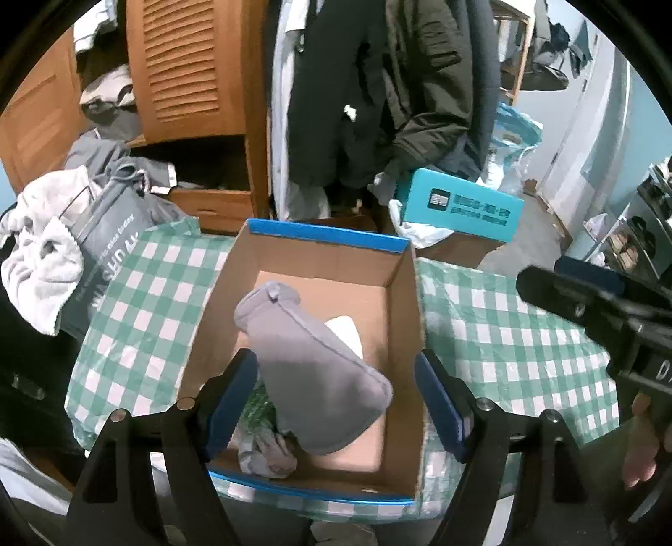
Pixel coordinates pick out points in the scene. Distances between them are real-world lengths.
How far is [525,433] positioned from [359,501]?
15.9cm

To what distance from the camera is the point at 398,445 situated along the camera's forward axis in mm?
235

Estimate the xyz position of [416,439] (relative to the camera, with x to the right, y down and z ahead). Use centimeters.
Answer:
(7.6, 14.4, 19.6)

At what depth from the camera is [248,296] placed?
30.6cm

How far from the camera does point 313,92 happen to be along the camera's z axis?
44.8 cm

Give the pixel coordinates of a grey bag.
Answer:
(105, 248)

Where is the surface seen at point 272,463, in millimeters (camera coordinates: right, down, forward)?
(-62, 179, 206)

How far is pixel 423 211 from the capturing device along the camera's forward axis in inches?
22.63

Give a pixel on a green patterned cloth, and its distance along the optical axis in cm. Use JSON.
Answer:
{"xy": [256, 410], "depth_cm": 23.8}

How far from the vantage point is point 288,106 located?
48.7 cm

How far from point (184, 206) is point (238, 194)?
248 millimetres

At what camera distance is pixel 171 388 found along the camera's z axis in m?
0.297

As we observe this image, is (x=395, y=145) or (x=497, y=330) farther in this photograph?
(x=395, y=145)

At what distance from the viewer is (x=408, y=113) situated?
531mm

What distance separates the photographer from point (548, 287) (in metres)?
0.085

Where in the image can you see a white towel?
(38, 261)

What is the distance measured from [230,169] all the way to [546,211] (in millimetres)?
2067

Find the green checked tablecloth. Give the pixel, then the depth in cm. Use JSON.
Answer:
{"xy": [139, 311], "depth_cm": 35.1}

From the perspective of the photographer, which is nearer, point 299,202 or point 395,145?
point 395,145

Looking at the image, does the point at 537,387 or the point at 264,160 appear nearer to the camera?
the point at 537,387

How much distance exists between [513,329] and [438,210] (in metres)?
0.327
